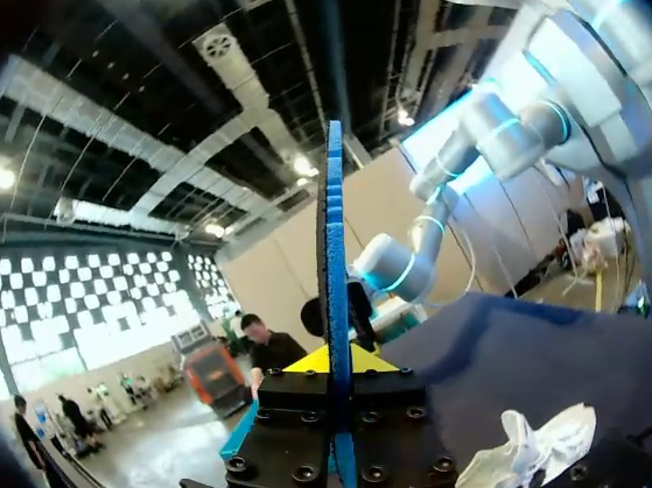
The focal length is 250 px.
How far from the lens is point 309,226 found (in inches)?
98.70

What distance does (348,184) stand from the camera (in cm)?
235.0

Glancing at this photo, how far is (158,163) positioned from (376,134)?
18.621ft

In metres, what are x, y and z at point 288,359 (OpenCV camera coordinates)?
(-0.329, 0.975, 1.918)

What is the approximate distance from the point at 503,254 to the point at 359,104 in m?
4.894

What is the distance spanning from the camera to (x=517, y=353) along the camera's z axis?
0.410 meters

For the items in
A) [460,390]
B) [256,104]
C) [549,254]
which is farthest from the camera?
[256,104]

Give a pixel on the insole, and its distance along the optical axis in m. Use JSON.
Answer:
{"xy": [338, 294], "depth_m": 0.081}

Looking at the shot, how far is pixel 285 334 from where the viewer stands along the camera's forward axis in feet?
6.759

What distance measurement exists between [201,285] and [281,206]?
141.17 inches

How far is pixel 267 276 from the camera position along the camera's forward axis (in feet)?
8.714

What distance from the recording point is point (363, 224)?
91.93 inches

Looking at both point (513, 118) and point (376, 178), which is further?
point (376, 178)

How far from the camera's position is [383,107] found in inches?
224.96

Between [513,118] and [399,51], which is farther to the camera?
[399,51]

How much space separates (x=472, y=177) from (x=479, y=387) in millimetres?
1734

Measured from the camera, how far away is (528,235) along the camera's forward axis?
1945mm

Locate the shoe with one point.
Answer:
(531, 448)

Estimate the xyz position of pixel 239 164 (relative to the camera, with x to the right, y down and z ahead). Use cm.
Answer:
(-206.7, -188.6, 541.5)
